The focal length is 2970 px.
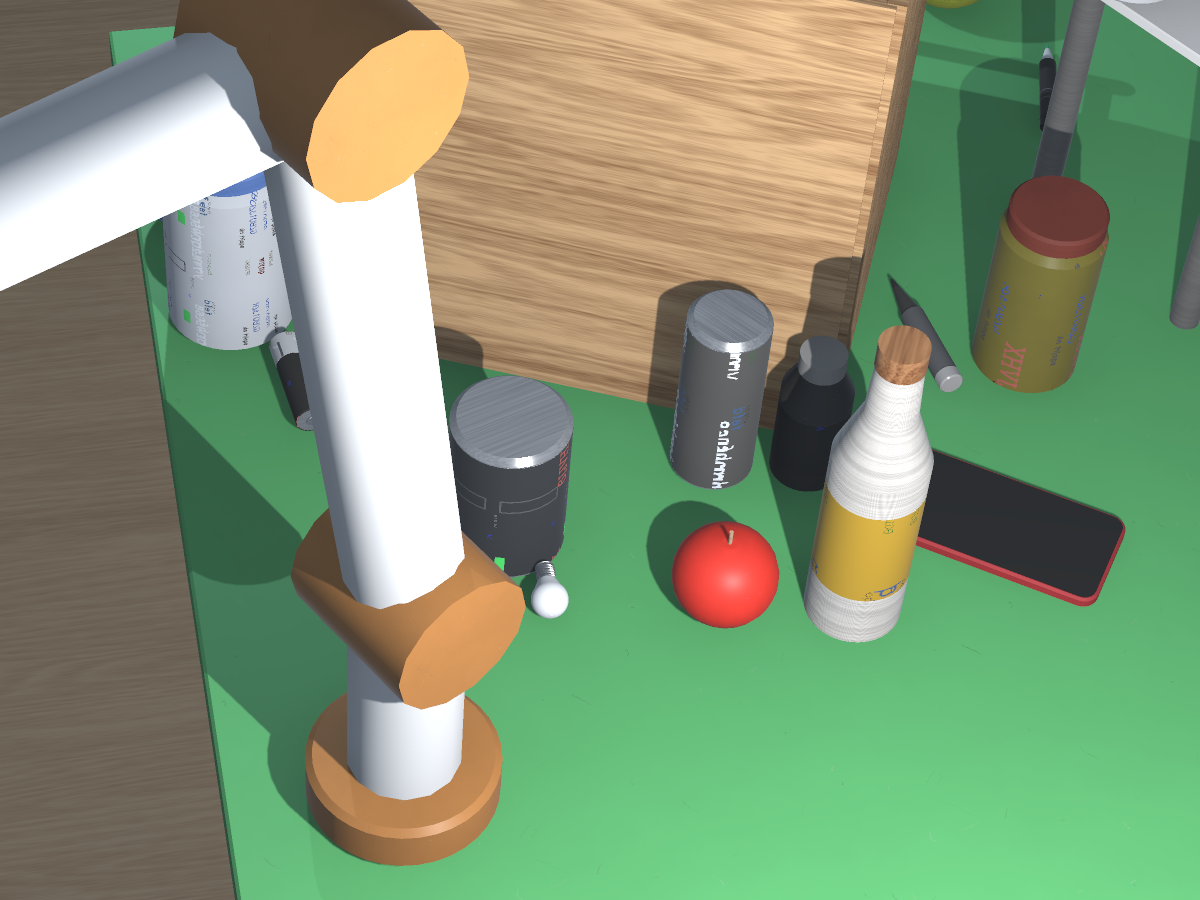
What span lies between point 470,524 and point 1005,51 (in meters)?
0.64

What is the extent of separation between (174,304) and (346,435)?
1.752ft

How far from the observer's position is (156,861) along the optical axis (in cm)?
274.1

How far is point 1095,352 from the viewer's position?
1979 mm

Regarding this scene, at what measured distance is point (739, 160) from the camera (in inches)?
68.93

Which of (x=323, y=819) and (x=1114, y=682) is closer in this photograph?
(x=323, y=819)

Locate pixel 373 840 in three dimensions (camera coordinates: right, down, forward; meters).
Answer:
(-0.126, 0.218, 1.655)

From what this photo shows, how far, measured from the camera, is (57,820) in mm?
2764

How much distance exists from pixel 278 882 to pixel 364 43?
2.050 ft

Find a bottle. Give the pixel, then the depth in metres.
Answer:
(873, 498), 1.703 metres

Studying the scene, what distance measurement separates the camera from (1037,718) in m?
1.77

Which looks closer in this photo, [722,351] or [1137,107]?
[722,351]

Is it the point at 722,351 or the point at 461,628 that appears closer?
the point at 461,628

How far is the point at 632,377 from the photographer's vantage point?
190.8 centimetres

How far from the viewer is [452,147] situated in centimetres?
179.6

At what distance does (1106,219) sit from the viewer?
1.86 m

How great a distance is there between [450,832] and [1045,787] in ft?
1.16

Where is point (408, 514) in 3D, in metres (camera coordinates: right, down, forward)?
(-0.095, 0.032, 1.466)
